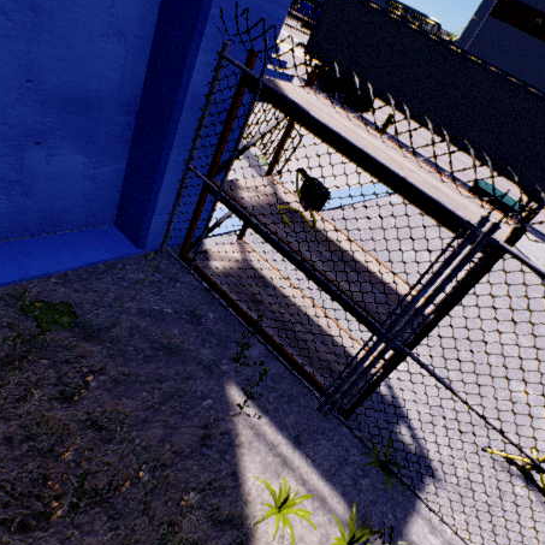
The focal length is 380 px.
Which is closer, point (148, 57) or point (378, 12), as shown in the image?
point (148, 57)

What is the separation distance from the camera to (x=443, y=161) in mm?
19631

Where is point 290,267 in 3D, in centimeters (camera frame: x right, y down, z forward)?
(26, -5, 540)

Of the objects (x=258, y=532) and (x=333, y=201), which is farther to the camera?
(x=333, y=201)

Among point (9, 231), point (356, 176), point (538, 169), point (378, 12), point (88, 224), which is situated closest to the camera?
point (9, 231)

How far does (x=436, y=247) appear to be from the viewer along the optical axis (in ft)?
28.5

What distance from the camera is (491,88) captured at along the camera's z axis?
47.3 ft

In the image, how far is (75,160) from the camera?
11.8 feet

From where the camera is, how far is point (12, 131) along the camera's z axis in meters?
3.05

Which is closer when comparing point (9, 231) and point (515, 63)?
point (9, 231)

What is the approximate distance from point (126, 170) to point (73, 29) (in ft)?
4.40

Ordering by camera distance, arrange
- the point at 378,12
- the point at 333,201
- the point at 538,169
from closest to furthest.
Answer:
the point at 333,201 < the point at 538,169 < the point at 378,12

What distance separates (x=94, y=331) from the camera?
3.28m

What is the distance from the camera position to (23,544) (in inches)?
80.3

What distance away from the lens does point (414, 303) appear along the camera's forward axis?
2.81m

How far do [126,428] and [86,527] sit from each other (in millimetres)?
653

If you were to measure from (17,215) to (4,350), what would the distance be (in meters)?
1.31

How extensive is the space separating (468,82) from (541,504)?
50.1 ft

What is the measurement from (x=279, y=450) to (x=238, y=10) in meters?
3.61

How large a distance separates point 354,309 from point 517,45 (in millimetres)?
37245

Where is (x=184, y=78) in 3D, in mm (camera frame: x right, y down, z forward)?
(-731, -1609, 3311)

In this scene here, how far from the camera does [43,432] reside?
2.51 m

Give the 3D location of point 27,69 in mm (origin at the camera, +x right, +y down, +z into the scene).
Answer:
(-1757, -1448, 2859)
